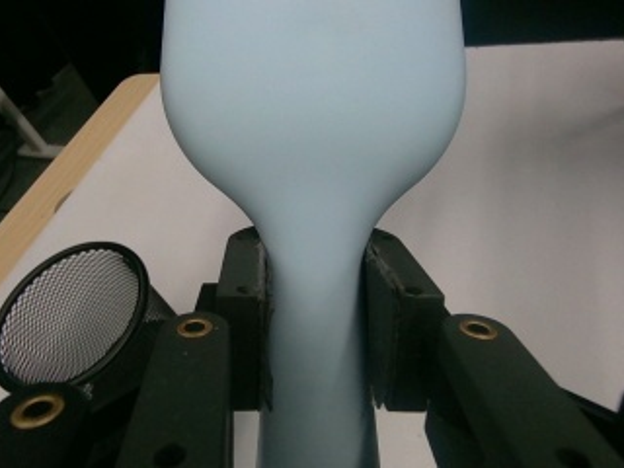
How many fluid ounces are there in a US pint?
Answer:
16 US fluid ounces
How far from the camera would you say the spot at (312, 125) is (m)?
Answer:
Roughly 0.08 m from the viewpoint.
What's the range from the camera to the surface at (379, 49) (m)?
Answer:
Its depth is about 0.08 m.
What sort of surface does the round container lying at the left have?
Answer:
It has a fine metal mesh surface with lots of tiny holes.
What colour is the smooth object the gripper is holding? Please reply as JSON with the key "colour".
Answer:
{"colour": "pale blue"}
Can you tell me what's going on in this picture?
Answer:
A black two-jawed gripper is holding a smooth object by its narrow part, with the wider part pointing away from the camera. Beneath it is a white surface on a table with a wooden edge, and a mesh container lies on its side to the left. The area beyond the table is dark.
